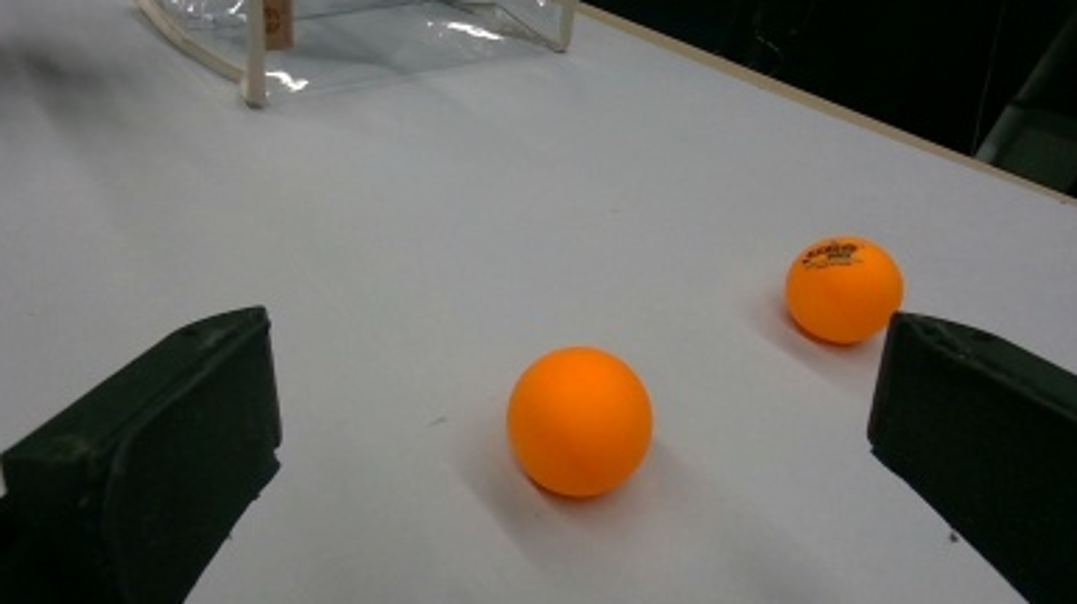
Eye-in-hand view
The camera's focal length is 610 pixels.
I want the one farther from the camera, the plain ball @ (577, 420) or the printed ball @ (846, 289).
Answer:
printed ball
